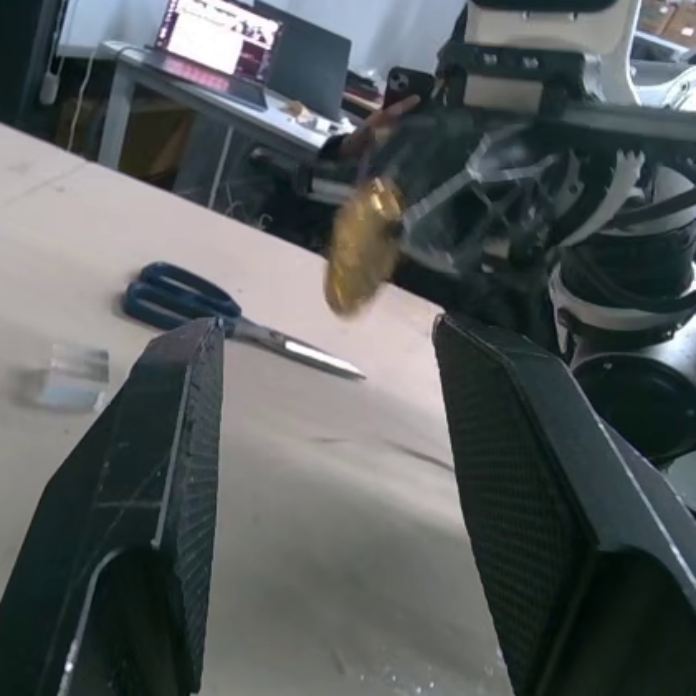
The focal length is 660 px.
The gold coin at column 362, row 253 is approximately 0.011m in width.
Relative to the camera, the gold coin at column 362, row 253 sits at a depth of 0.102m.
